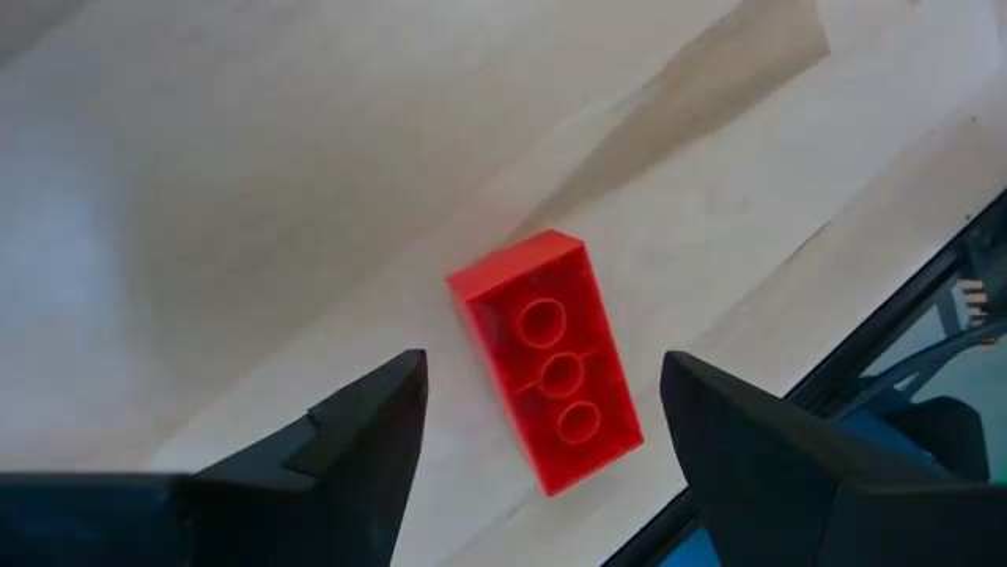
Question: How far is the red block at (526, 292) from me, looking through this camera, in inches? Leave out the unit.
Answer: 5.0

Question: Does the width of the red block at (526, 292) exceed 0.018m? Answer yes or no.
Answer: Yes.

